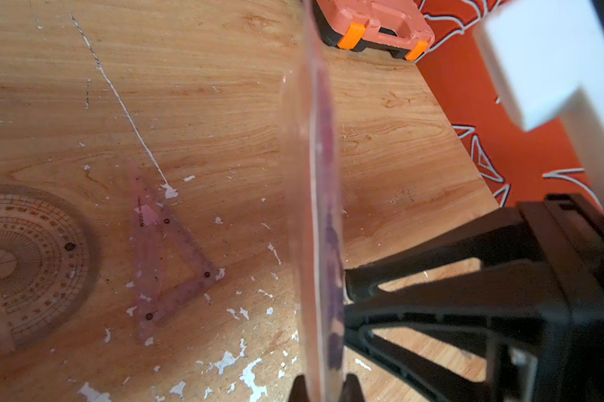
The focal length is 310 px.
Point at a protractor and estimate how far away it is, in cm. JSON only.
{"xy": [33, 236], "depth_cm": 19.8}
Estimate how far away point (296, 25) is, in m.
0.47
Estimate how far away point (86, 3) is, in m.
0.29
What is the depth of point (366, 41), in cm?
51.2
